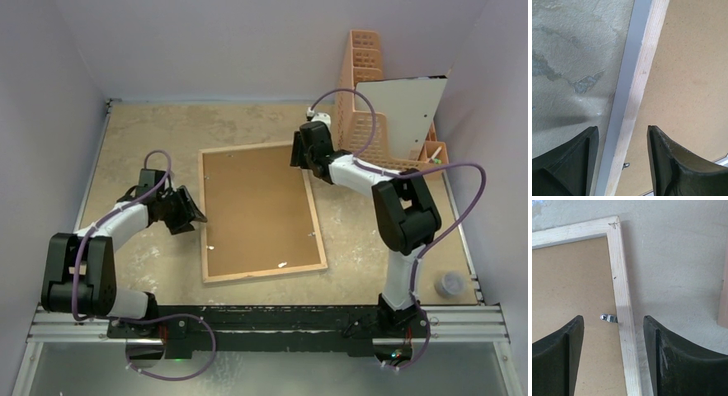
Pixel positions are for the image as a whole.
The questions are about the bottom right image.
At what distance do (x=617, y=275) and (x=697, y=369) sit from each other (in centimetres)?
15.2

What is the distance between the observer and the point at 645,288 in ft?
0.654

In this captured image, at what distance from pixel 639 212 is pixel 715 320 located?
0.144 metres

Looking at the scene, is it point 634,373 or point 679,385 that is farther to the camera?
point 634,373

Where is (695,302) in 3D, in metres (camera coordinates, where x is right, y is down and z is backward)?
(0.070, 0.005, -0.196)

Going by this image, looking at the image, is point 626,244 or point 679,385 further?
point 626,244

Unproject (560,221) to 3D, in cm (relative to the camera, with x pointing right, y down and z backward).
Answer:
(-8.2, -9.0, -20.4)

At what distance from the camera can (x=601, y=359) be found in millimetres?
201

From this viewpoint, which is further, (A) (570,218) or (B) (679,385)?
(A) (570,218)

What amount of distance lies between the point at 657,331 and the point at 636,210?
0.492 ft

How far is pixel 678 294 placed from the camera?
0.647 feet

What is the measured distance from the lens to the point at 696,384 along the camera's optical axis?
0.059 meters

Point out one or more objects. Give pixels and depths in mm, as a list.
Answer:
- metal clip (608, 318): 199 mm

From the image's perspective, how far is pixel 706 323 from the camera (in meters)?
0.196

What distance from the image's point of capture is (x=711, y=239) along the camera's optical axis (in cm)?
19.5

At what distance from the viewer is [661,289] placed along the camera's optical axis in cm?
19.8

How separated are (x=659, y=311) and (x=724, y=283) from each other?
0.071m

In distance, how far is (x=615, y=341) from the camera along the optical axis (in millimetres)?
201
